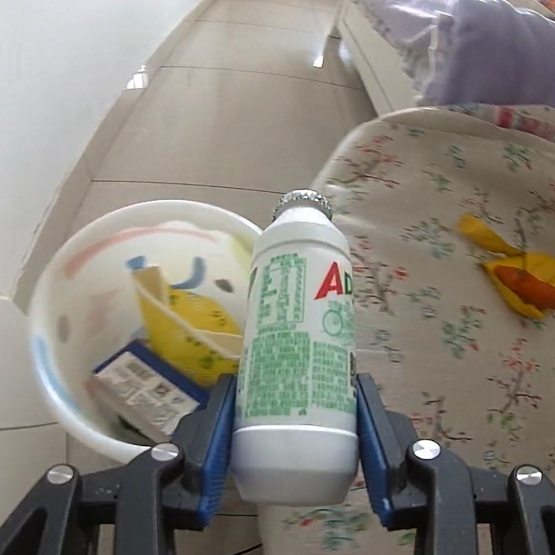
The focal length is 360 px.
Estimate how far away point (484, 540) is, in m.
0.147
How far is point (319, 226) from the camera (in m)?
0.123
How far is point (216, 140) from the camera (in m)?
0.782
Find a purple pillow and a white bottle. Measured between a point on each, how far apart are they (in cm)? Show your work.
Purple pillow: pixel (496, 54), depth ≈ 23.4 cm
White bottle: pixel (294, 444), depth ≈ 8.8 cm
Gap in the image plane ≈ 32.2 cm
Depth gap = 23.4 − 8.8 = 14.6 cm
Total distance = √(gap in the image plane² + depth gap²) = √(32.2² + 14.6²) = 35.4 cm
